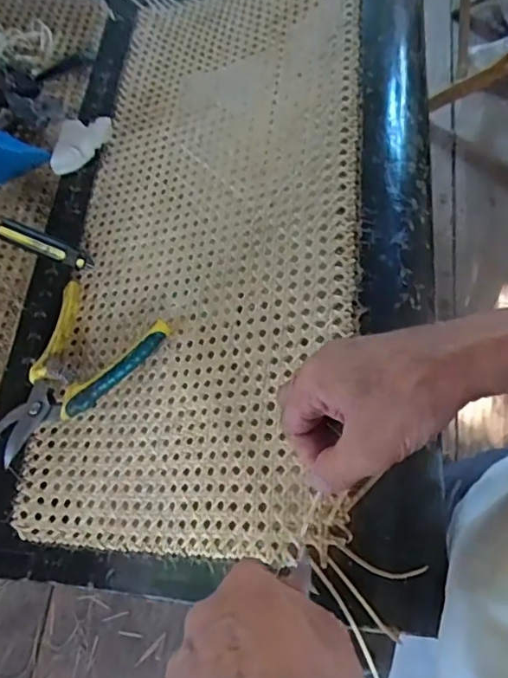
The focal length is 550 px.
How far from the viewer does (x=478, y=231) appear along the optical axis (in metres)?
1.49

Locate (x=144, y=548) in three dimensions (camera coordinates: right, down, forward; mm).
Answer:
(-88, 167, 433)

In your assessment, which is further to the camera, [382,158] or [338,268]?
[382,158]

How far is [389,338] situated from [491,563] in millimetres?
131

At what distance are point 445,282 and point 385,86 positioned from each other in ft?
3.37

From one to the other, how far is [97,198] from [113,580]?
39.9 cm

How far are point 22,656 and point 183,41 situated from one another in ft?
3.74

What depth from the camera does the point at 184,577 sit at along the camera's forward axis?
1.315 feet

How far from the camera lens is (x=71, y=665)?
3.530ft

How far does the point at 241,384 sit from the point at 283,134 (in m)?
0.25

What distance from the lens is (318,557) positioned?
1.152 feet

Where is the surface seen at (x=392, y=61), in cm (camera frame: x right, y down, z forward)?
(13.0, -26.1, 52.5)

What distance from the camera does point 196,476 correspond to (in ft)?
1.40

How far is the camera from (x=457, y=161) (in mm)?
1569

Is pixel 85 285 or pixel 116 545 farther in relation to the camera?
pixel 85 285

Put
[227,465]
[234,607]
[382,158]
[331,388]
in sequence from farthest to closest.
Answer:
[382,158], [227,465], [331,388], [234,607]

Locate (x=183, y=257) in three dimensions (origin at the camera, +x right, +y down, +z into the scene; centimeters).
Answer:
(-6.7, -7.7, 52.2)

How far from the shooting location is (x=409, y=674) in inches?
15.45

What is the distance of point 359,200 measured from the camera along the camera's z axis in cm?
46.1

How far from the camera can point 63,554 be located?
0.46 metres

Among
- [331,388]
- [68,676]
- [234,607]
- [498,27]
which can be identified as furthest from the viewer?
[498,27]

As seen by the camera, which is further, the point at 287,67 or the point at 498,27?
the point at 498,27

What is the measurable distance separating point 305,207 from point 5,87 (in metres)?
0.42
